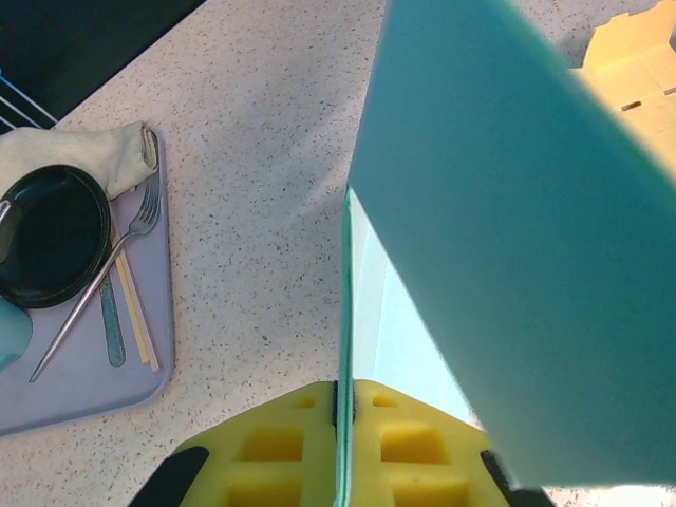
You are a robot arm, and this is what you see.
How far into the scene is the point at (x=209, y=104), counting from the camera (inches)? 18.8 inches
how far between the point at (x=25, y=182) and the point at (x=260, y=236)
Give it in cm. 26.3 centimetres
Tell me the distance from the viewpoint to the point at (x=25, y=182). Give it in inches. 17.0 inches
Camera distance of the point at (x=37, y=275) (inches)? 16.2 inches
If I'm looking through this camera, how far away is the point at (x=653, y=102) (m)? 0.362 metres
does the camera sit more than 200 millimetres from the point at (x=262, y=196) Yes
